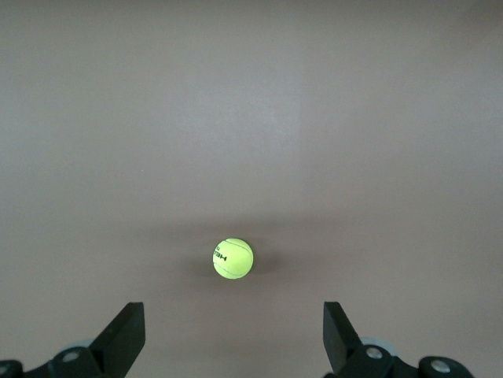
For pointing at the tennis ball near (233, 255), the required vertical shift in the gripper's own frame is down.
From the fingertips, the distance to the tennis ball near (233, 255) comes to 312 mm.
